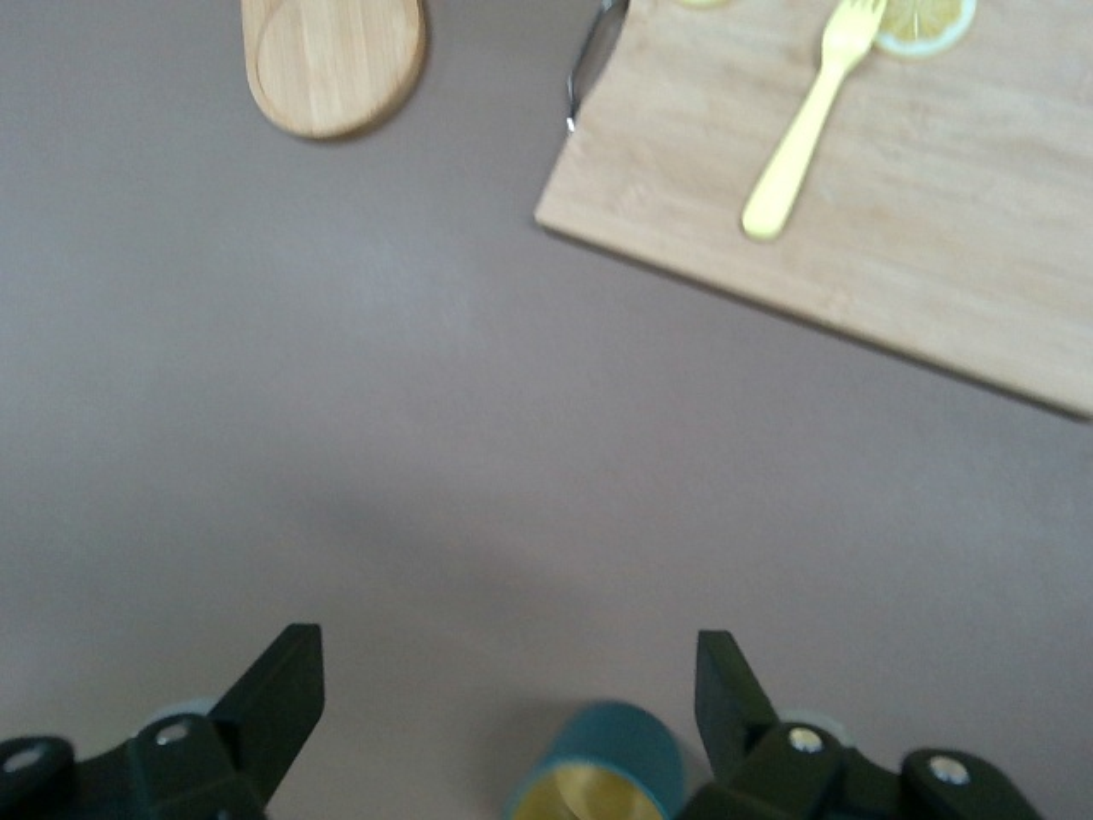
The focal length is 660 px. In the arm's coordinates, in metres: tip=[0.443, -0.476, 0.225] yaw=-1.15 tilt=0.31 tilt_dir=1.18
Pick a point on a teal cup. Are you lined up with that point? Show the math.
Teal cup: pixel (612, 764)
Going straight down, the gripper lands at: (622, 573)
Gap right in the image ≈ 0.000 m
Gap up in the image ≈ -0.084 m
Image right, in the arm's axes = (cos(yaw), sin(yaw)) = (cos(-1.15), sin(-1.15)) = (0.408, -0.913)
Image up, in the arm's axes = (-sin(yaw), cos(yaw)) = (0.913, 0.408)
Move = gap right × image right + gap up × image up = 0.000 × (0.408, -0.913) + (-0.084) × (0.913, 0.408) = (-0.077, -0.034) m
Target = tip + move = (0.443, -0.476) + (-0.077, -0.034) = (0.366, -0.510) m
Distance to move = √((-0.077)² + (-0.034)²) = 0.084 m
Lined up (within 0.02 m)? 0.084 ≥ 0.02, so no
